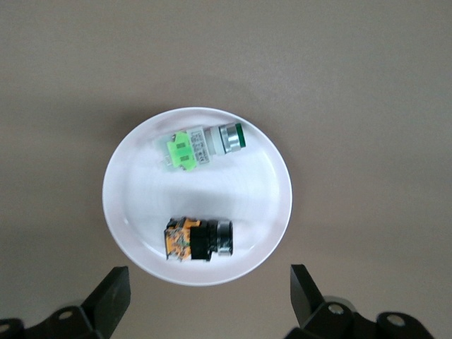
Which way must the plate seen at [134, 201] move, left or right in the image, to line up with the gripper?
A. left
B. right
B. right

In the direction the gripper is pointing, would moving 30 cm take the fingertips beyond the plate seen at [134, 201]?
A. No
B. Yes
B. Yes

Is 6 cm of forward travel enough to carry the fingertips beyond the point where they line up with the switch seen at [195, 239]?
A. Yes
B. No
B. No

are your jaws right of the switch seen at [195, 239]?
A. No
B. Yes
B. Yes

Which vertical direction in the image takes the gripper away from the plate seen at [134, 201], down or up?
A. down
B. up
A. down

